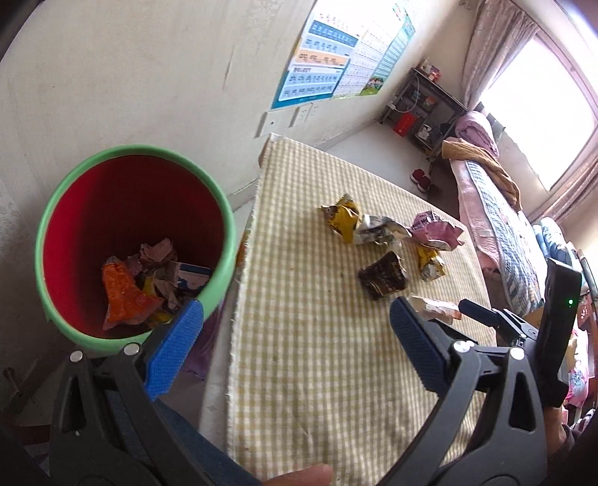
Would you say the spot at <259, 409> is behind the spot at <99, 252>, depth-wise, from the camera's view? No.
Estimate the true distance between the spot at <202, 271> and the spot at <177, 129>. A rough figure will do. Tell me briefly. The distance is about 273 mm.
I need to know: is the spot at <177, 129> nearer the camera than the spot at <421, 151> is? Yes.
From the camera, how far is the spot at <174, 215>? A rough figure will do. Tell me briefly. Around 319 mm.
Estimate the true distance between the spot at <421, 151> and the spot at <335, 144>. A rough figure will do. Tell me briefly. My estimate is 1355 mm.
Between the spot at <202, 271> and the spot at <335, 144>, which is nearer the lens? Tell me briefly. The spot at <202, 271> is closest.
